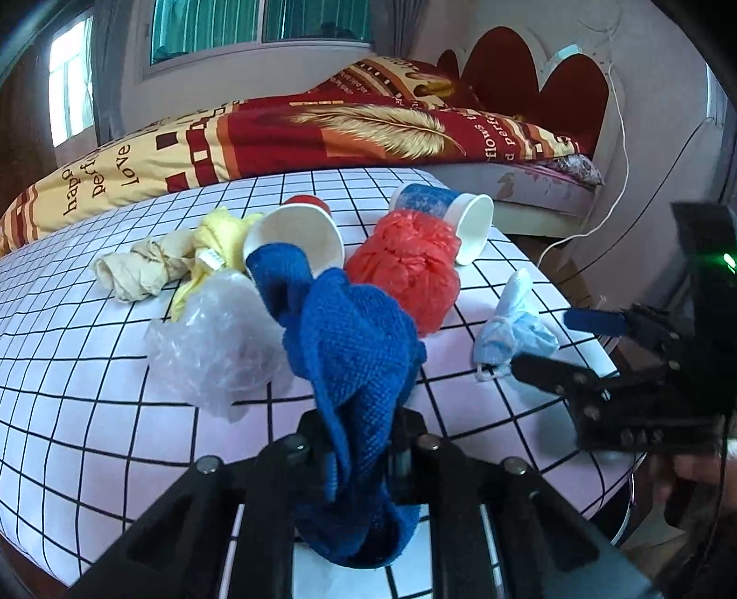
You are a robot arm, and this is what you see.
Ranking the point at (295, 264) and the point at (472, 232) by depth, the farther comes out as the point at (472, 232).
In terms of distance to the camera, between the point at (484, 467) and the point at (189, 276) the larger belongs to the point at (189, 276).
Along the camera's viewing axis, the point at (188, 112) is 1.276 m out.
